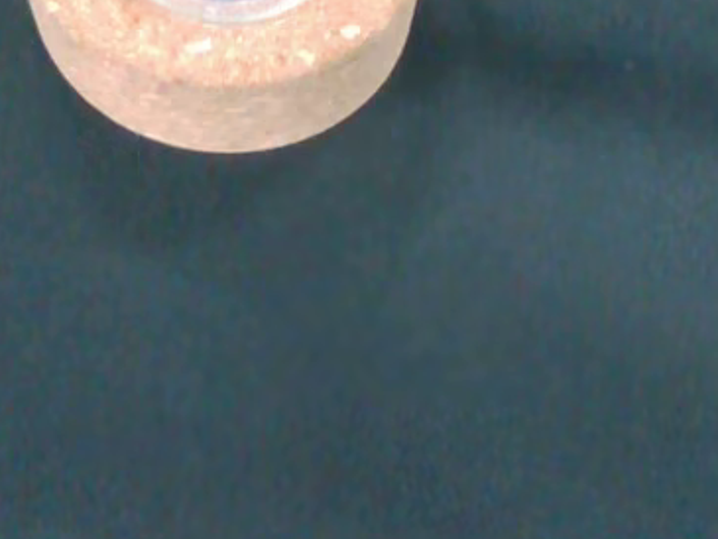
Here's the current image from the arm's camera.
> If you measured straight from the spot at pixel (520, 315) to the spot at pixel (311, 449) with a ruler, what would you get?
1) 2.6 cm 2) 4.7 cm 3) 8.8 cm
2)
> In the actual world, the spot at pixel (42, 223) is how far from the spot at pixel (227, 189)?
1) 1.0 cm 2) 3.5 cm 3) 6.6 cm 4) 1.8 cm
2)
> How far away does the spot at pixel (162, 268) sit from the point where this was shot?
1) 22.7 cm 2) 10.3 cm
1)
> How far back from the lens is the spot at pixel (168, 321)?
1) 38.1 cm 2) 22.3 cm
2)
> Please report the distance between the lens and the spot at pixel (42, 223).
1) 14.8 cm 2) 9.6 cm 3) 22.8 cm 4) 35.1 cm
3)
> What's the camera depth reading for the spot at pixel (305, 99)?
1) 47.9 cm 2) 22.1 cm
2)
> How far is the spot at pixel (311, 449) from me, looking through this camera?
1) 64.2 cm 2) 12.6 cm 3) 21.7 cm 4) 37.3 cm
3)
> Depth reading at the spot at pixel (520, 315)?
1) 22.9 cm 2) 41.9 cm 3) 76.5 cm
1)
